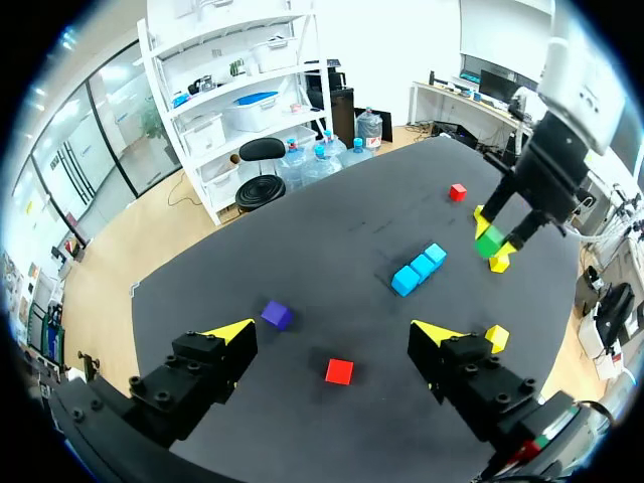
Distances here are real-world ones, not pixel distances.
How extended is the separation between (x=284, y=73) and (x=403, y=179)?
1214 mm

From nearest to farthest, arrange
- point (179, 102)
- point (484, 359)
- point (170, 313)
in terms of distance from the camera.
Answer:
1. point (484, 359)
2. point (170, 313)
3. point (179, 102)

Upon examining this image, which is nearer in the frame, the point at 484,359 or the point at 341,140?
the point at 484,359

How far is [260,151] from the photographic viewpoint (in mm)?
1098

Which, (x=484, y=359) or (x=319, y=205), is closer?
(x=484, y=359)

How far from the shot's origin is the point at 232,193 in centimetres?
142.0

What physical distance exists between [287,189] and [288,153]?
0.902 feet

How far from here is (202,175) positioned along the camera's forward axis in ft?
4.35

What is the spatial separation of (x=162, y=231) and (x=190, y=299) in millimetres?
1821

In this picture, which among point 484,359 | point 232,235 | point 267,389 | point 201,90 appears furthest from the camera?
point 201,90

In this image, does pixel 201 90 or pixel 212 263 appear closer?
pixel 212 263

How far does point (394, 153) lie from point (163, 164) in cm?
349.8

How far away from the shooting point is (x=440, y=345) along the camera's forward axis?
0.07m

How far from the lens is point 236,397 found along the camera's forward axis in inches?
8.78

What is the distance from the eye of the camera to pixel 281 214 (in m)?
0.44

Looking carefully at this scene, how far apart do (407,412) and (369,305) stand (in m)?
0.17

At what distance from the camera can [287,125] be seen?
1304mm

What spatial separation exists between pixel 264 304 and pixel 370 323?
0.17 meters

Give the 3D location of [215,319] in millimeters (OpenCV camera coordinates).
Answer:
(-195, 123, 302)

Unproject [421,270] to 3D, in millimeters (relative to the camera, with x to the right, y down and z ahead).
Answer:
(138, 37, 306)

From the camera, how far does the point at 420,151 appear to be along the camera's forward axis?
1.958 ft

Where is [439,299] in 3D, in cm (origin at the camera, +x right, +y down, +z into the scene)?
(17.1, 8.5, 30.1)

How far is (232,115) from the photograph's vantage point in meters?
1.20
